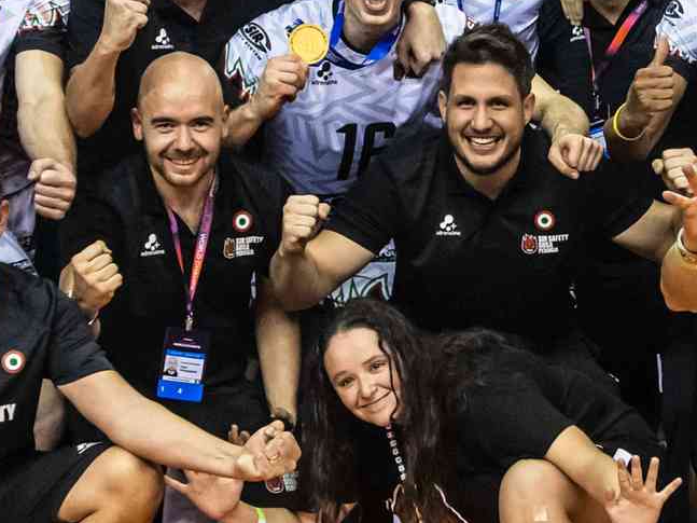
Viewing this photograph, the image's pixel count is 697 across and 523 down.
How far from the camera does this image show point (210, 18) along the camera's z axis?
5867 millimetres

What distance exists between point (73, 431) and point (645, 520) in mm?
1739

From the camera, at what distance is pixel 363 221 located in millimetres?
5404

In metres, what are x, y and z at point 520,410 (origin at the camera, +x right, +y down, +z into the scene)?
(0.42, 0.36, 4.93)

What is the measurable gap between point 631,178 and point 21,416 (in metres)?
1.78

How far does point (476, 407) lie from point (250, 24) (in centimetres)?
146

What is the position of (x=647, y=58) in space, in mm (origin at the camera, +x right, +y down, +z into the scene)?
(877, -593, 5870)

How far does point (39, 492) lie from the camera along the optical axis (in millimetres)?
4923

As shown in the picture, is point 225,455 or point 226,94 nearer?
point 225,455

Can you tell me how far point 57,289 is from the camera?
5068 millimetres

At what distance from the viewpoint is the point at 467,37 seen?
5.33 m

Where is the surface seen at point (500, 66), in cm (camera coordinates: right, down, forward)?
(40, -51, 527)

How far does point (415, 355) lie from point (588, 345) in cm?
84

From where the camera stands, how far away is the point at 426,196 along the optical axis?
539cm

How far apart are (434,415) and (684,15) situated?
1479mm

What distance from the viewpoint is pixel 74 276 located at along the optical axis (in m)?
5.15

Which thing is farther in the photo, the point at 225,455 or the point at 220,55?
the point at 220,55

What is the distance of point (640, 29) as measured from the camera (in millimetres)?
5971

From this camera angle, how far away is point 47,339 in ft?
16.2

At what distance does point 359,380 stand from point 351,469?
14.9 inches
